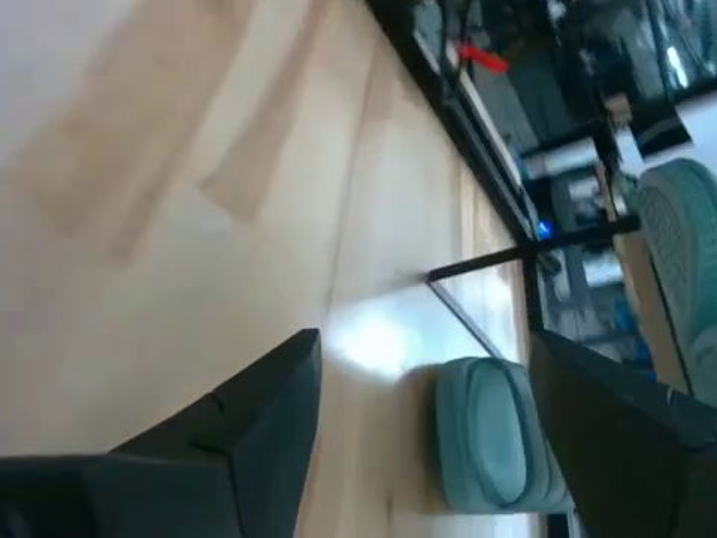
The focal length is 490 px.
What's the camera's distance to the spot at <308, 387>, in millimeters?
93 mm
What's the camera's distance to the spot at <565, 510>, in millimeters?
336 mm
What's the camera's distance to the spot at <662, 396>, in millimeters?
70 mm
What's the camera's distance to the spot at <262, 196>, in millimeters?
232 mm
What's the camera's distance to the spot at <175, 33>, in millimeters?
212 mm
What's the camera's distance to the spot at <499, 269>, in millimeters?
522 mm
